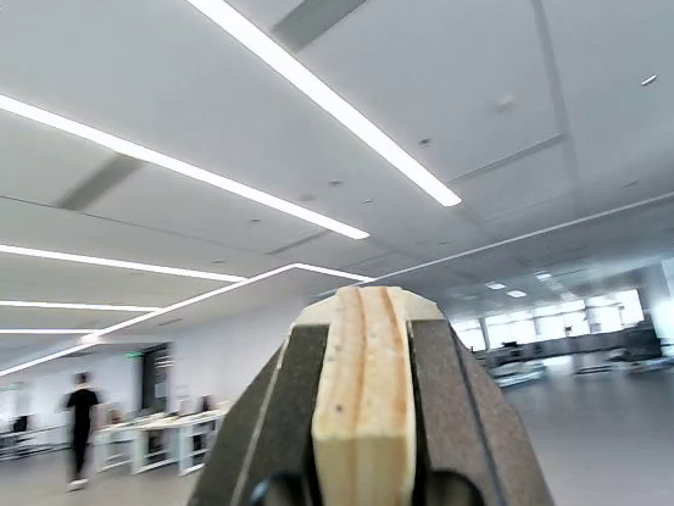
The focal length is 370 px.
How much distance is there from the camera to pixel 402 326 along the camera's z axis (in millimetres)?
70

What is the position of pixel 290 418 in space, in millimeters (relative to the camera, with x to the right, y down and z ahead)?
(-8, 28, 61)

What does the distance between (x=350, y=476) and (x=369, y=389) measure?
1.4 cm

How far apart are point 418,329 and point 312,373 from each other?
0.022 m

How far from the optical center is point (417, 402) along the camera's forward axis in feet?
0.197

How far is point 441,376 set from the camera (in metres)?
0.063

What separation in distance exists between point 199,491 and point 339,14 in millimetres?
2101

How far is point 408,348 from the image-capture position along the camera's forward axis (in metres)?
0.067

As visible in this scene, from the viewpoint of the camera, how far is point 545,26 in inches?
74.36

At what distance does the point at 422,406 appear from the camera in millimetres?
59

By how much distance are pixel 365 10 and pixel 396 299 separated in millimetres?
2080

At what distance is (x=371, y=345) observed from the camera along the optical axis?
6.7cm

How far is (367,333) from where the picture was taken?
7.0cm

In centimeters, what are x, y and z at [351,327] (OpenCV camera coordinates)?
(0.3, 1.5, 7.2)

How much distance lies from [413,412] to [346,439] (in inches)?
0.46

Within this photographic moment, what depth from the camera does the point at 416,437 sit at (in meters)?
0.057

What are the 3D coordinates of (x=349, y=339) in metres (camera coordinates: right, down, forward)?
(0.002, 0.016, 0.069)
